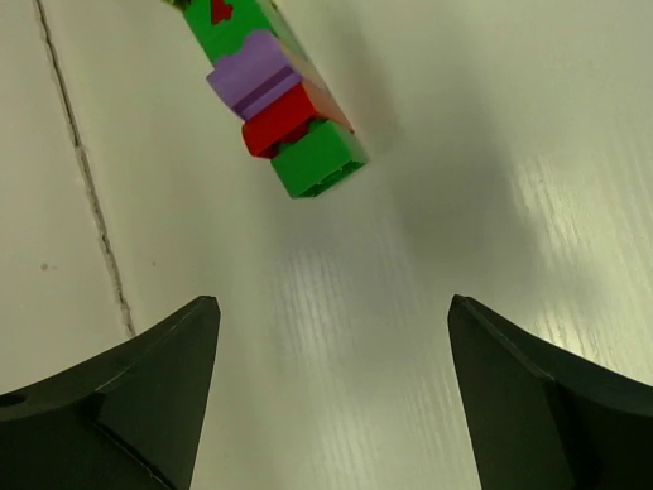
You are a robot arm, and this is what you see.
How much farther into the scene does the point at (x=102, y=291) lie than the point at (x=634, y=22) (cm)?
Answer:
8.6 centimetres
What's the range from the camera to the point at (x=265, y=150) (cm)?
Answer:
19.9 centimetres
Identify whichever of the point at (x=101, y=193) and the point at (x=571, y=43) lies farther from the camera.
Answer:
The point at (x=101, y=193)
